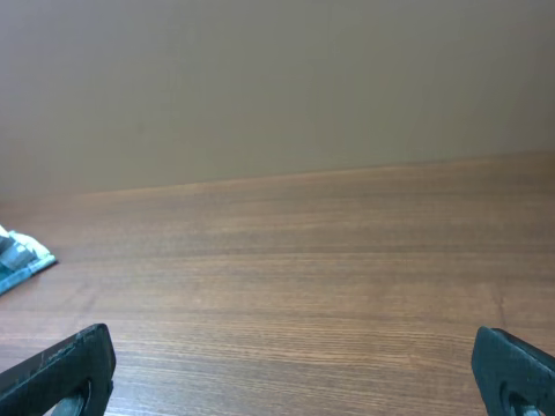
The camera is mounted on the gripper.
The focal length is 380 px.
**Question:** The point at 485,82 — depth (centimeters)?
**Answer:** 50.0 centimetres

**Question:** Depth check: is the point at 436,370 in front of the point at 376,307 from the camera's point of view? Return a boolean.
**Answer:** true

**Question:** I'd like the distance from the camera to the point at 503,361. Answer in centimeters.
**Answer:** 7.9 centimetres

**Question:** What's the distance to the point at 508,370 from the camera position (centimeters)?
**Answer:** 7.7 centimetres

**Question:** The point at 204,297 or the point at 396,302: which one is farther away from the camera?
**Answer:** the point at 204,297

